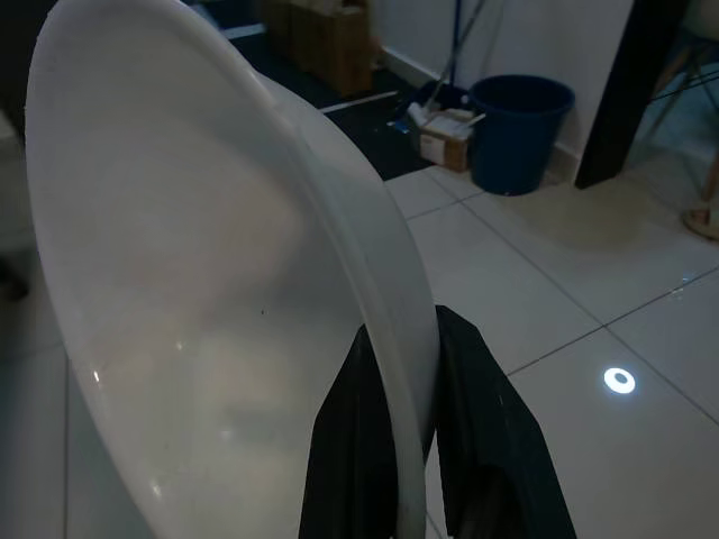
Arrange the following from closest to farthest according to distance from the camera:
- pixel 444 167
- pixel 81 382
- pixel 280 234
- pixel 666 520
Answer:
pixel 280 234, pixel 81 382, pixel 666 520, pixel 444 167

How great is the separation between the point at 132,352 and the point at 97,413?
25 millimetres

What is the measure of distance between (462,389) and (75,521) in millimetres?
994

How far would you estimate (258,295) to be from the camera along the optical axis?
0.143m

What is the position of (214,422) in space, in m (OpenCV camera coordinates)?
(-0.052, 0.055, 0.161)

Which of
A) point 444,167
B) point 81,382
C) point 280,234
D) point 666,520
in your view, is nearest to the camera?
point 280,234

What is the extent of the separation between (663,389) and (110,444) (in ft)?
3.269

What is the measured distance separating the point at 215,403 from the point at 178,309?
0.036 metres

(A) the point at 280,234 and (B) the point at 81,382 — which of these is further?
(B) the point at 81,382

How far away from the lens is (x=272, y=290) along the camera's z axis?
138 mm

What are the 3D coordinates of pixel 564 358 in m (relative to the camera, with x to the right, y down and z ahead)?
(0.416, 0.191, 0.933)

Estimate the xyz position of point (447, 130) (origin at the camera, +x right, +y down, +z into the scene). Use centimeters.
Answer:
(27.0, -41.6, 141.9)

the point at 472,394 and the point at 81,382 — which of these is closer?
the point at 472,394

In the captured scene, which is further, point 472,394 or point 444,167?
point 444,167

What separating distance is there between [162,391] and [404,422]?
131 mm

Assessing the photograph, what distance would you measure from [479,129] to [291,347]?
1252 mm

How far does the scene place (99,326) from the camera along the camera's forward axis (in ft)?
0.549

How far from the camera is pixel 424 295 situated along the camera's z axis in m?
0.080

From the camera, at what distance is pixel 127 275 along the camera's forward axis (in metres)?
0.162

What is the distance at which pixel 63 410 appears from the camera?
939 mm

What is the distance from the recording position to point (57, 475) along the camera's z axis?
33.67 inches

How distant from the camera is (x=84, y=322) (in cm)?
16.7

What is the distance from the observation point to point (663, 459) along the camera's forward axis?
0.808 metres
